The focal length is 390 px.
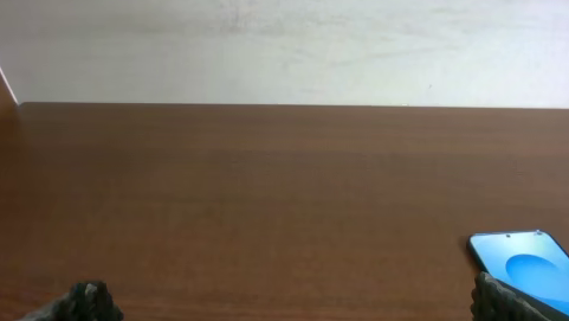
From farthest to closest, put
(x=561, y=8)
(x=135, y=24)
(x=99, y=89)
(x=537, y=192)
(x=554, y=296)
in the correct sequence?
(x=99, y=89)
(x=135, y=24)
(x=561, y=8)
(x=537, y=192)
(x=554, y=296)

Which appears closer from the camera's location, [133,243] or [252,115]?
[133,243]

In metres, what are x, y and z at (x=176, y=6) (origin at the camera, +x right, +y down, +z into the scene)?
(-0.158, -0.226, 0.570)

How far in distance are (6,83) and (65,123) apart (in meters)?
0.176

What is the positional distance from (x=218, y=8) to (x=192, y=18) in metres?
0.043

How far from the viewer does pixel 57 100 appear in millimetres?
679

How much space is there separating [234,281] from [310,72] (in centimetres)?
37.3

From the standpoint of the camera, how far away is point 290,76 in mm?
604

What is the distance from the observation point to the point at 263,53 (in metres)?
0.591

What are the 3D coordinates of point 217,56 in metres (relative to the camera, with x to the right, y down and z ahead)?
(-0.104, -0.162, 0.602)

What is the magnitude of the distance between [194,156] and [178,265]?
7.51 inches

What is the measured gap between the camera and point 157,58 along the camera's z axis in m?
0.615

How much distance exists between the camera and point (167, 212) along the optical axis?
403 mm

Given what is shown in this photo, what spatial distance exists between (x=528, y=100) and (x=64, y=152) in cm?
67.7

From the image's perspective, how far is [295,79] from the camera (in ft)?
1.986

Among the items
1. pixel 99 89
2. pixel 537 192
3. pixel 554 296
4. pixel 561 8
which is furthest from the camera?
pixel 99 89

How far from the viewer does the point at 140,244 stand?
36.3 centimetres

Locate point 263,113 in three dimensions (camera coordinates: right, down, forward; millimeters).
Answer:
(-33, -74, 603)

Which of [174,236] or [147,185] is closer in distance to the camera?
[174,236]

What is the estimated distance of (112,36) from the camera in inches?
23.85

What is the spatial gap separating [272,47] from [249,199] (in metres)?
0.271

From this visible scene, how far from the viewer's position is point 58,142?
548 millimetres

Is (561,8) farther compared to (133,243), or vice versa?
(561,8)
